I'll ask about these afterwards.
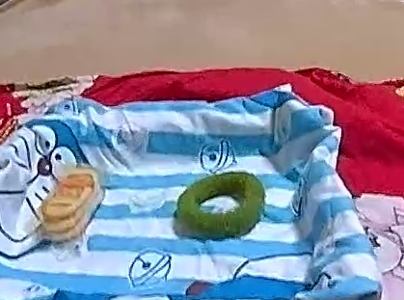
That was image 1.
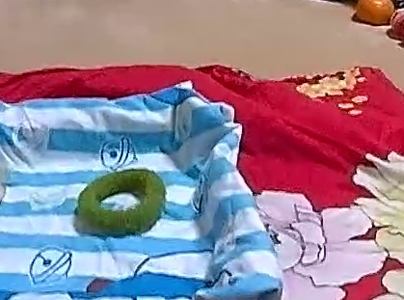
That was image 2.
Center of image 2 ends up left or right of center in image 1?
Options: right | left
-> right
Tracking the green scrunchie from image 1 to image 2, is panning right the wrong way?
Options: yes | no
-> yes
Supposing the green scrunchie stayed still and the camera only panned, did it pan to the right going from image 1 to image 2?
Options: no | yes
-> yes
